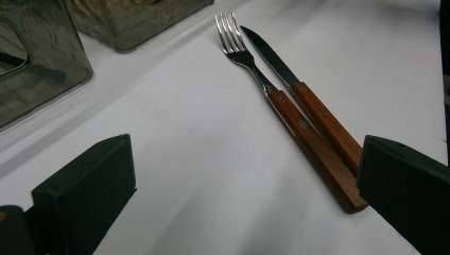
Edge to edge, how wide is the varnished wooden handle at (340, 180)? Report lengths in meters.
About 0.015 m.
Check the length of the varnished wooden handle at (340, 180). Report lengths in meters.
About 0.095 m.
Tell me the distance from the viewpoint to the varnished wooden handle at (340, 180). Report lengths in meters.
About 0.131 m.
